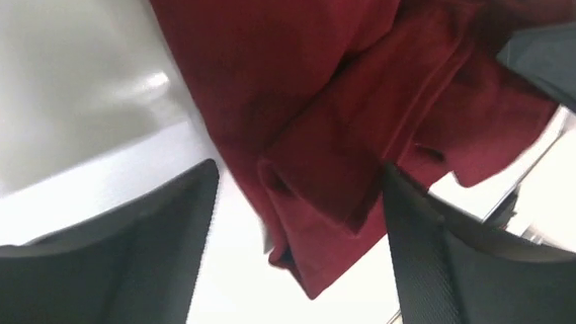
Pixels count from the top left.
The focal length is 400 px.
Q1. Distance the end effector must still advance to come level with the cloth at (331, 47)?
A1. Roughly 0.043 m.

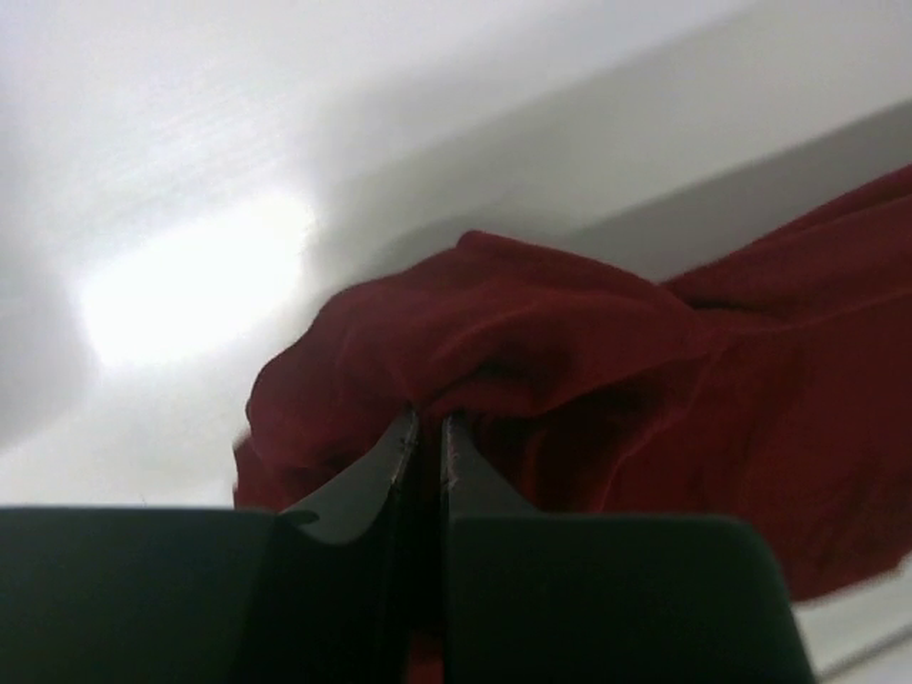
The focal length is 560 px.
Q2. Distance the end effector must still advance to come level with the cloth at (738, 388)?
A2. Roughly 0.064 m.

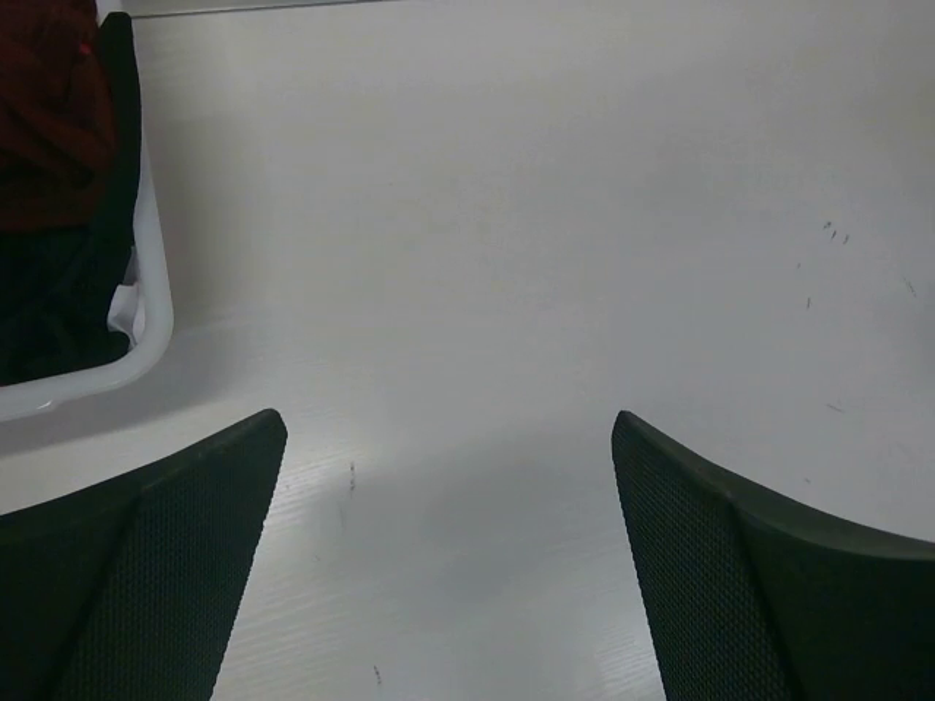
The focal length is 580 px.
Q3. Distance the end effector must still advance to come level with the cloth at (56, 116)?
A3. Roughly 0.191 m.

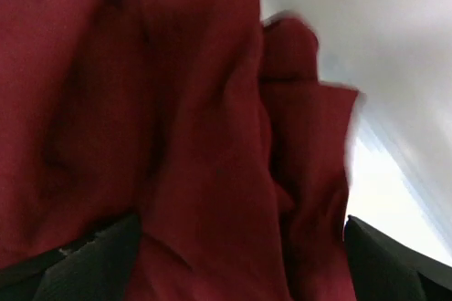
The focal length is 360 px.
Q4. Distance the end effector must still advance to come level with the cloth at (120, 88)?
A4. Roughly 0.027 m.

